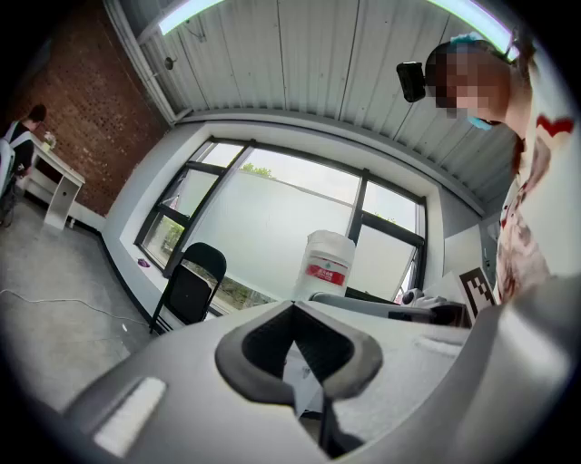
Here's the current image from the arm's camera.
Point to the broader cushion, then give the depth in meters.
Not in view
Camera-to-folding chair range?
0.87 m
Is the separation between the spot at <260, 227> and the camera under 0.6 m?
No
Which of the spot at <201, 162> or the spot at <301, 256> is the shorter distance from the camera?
The spot at <301, 256>
